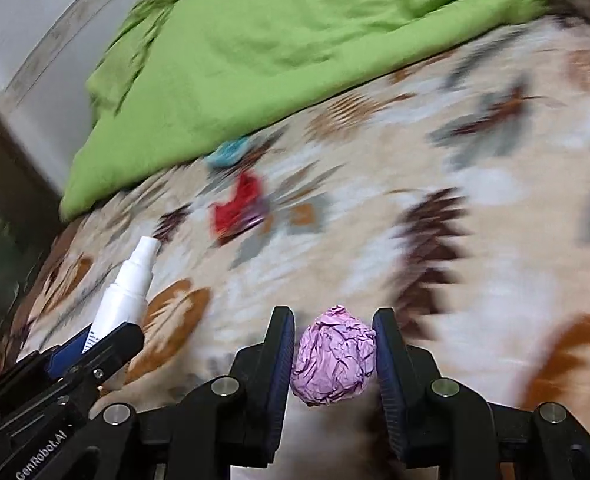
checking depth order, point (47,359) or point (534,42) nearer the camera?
Between point (47,359) and point (534,42), the one more in the foreground is point (47,359).
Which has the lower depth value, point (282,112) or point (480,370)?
Of point (480,370) and point (282,112), the one nearer the lens is point (480,370).
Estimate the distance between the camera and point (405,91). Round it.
Point (405,91) is at a depth of 18 inches.
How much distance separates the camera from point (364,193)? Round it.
The distance from the camera to point (364,193) comes out to 13 inches.
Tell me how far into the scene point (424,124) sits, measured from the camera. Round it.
The depth at point (424,124) is 14 inches.
